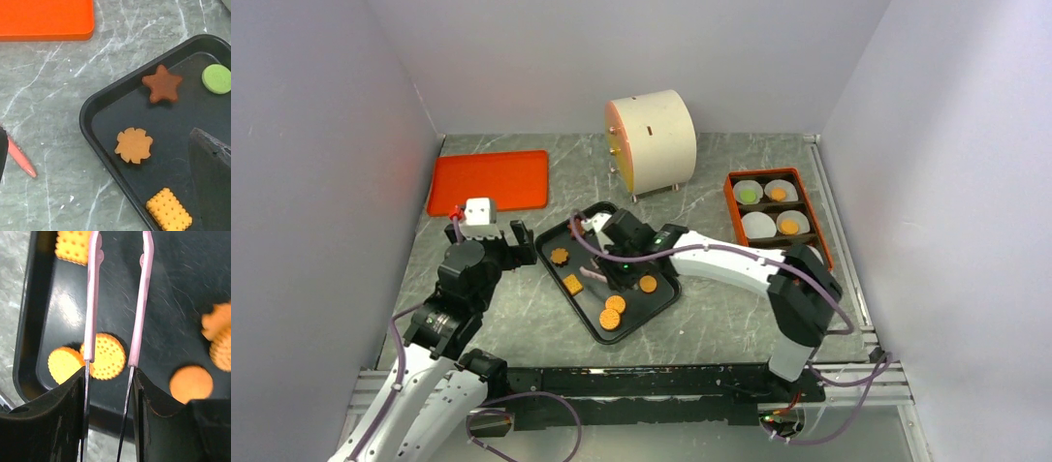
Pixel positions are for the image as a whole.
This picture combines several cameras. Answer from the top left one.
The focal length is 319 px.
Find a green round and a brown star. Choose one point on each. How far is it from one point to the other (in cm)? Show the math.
Green round: at (218, 78), depth ≈ 43.1 cm
Brown star: at (163, 83), depth ≈ 40.7 cm
Offset in the image plane ≈ 7.9 cm
Depth offset = 43.1 - 40.7 = 2.4 cm
Distance = √(offset in the image plane² + depth offset²) = √(7.9² + 2.4²) = 8.3 cm
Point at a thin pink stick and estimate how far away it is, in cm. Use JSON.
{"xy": [19, 156], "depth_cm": 35.7}
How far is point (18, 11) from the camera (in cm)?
45.1
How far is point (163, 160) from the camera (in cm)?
38.2
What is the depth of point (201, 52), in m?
0.455
